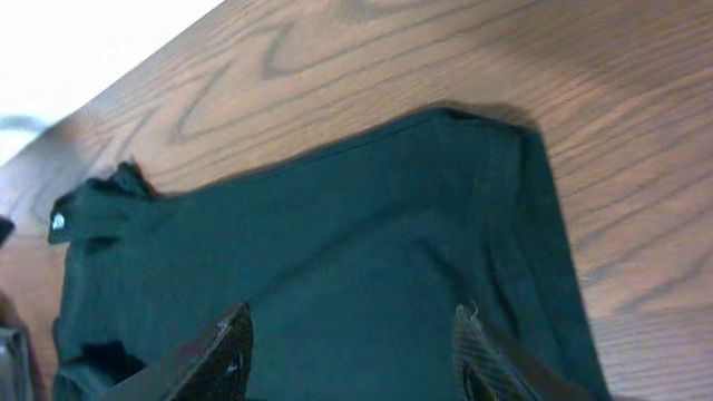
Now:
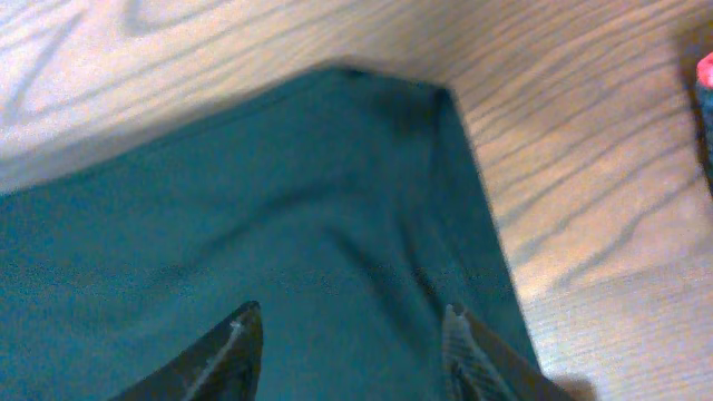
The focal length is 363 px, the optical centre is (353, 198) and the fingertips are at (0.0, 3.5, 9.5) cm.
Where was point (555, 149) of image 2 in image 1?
[626, 187]
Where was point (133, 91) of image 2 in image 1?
[265, 121]
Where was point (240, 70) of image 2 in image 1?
[350, 109]
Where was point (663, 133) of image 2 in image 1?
out of view
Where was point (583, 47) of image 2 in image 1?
[655, 98]
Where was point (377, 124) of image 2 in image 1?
[466, 157]
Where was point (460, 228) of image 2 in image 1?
[535, 251]
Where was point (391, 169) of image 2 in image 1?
[478, 196]
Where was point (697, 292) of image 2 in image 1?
out of view
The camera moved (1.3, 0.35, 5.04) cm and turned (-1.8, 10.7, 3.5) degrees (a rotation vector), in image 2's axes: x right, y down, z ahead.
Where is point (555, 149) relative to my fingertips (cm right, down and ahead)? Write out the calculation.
Same point in image 1: (626, 187)
Lens distortion: small, but there's too little parallax to triangulate reliably
Estimated depth ≈ 18.9 cm
Right of the camera = (x − centre x) × depth ÷ focal length = (555 − 353) × 18.9 ÷ 363 = 10.5 cm
Down from the camera = (y − centre y) × depth ÷ focal length = (149 − 198) × 18.9 ÷ 363 = -2.6 cm
From the fingertips = (right, down, depth) − fingertips = (10.5, -2.6, 18.9) − (0.0, 3.5, 9.5) = (10.5, -6.1, 9.4) cm
Would the fingertips close on that exact spot? no
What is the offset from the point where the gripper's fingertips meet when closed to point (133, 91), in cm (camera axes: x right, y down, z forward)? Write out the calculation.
Same point in image 1: (265, 121)
Lens distortion: small
Corrected for the turn = (265, 121) rotated by (1.8, -10.7, -3.5) degrees = (183, 111)
Disparity in x = 183 − 133 = 50 px
Pixels from centre = 183 − 353 = -170 px
Depth = (focal length × move right − pixels from centre × move ahead) ÷ disparity = (363 × 1.3 − (-170) × 5.04) ÷ 50 = (471.9 − (-856.8)) ÷ 50 = 1328.7 ÷ 50 = 26.6 cm
Right of the camera ≈ -16.3 cm
Down from the camera ≈ -7.9 cm
From the fingertips = (right, down, depth) − fingertips = (-16.3, -7.9, 26.6) − (0.0, 3.5, 9.5) = (-16.3, -11.4, 17.1) cm
Would the fingertips close on that exact spot? no
